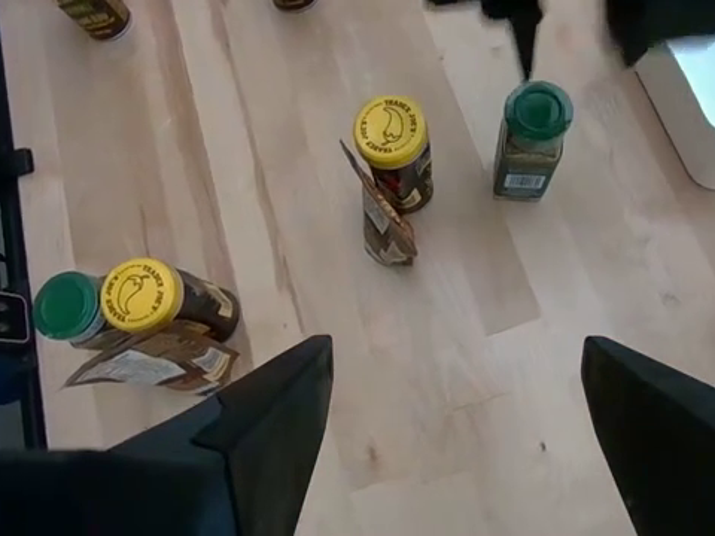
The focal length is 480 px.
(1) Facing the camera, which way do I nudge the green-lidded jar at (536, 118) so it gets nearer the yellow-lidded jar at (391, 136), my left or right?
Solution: right
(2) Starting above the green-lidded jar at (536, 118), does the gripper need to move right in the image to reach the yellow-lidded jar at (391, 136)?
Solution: no
